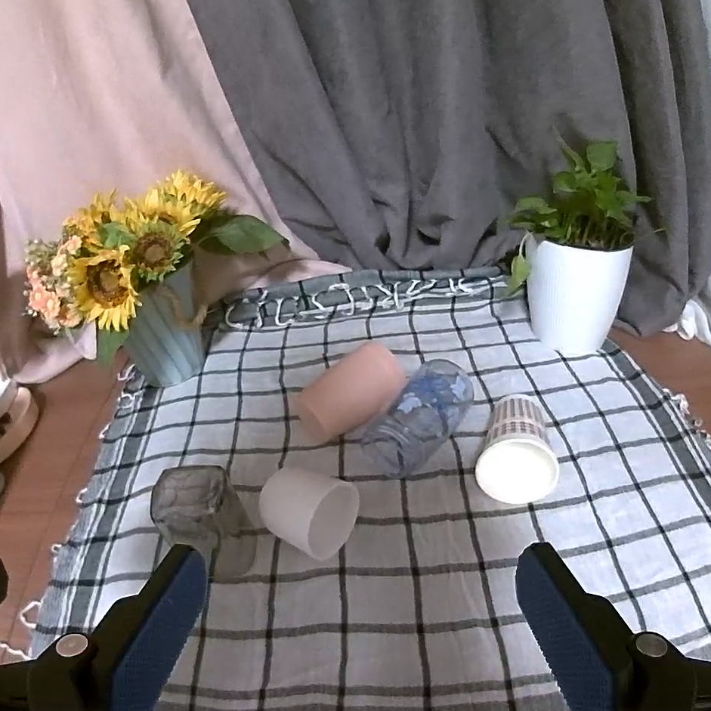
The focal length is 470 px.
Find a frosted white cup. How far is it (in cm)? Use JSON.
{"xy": [309, 510], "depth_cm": 34.7}
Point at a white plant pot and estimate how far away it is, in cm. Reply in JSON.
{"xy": [573, 288], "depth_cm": 48.7}
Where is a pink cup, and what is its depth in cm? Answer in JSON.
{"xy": [363, 384], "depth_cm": 47.1}
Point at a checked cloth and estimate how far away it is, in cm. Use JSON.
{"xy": [393, 656], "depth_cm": 31.2}
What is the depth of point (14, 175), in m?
0.455
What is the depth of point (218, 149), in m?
0.536
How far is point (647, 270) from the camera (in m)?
0.539
